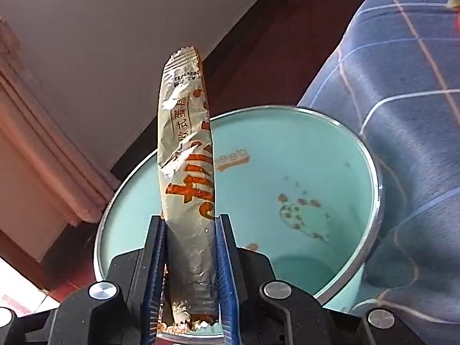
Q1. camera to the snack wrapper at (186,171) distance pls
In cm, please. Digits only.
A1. 14

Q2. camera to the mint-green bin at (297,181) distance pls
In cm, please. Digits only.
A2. 35

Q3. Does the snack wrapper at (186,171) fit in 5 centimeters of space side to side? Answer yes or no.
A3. yes

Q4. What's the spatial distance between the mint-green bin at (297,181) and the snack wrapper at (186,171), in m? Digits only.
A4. 0.24

